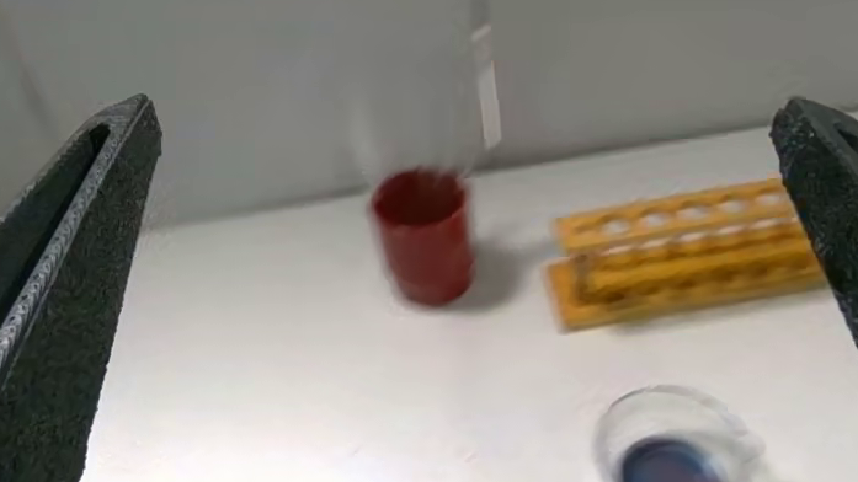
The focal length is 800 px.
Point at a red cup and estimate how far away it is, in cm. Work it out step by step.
Pixel: (420, 199)
Edges: (414, 168), (431, 305)
Size in the image = √((431 − 414)² + (305 − 168)²) = 138 px
Physical size ≈ 11.3 cm
Distance from the camera = focal length × physical size ÷ size in the image = 800 × 11.3 ÷ 138 = 65.5 cm
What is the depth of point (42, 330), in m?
0.083
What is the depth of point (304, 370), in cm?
62.1
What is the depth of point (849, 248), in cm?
10.3
